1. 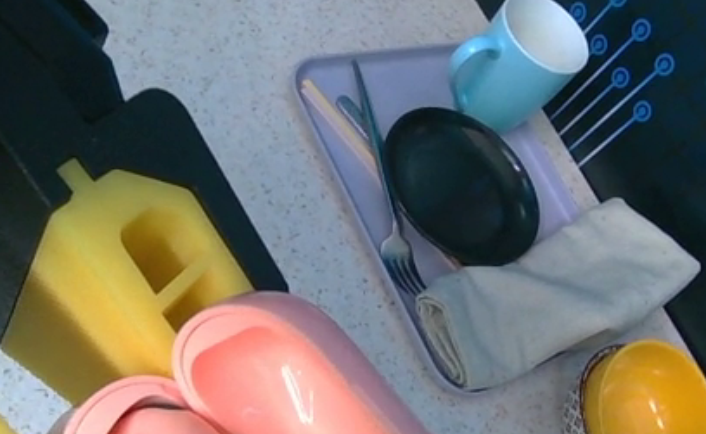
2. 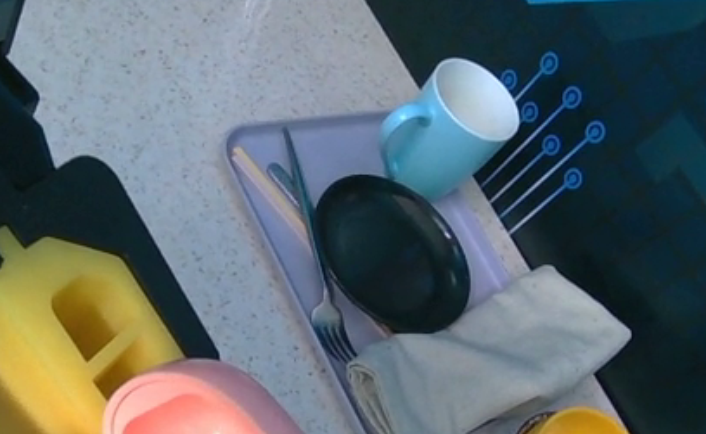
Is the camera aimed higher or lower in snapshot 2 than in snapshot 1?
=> Higher.
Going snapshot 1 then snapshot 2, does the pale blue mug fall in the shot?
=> Yes.
